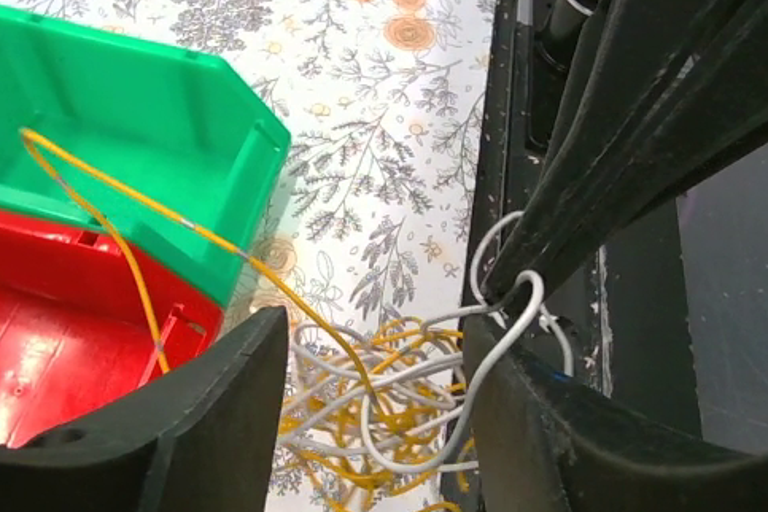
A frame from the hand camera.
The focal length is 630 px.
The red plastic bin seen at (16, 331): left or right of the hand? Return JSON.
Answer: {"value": "left"}
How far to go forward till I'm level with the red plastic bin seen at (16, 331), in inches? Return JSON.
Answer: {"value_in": 3.7}
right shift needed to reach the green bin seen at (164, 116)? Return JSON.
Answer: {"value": false}
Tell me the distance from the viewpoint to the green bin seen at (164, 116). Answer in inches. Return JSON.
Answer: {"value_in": 14.8}
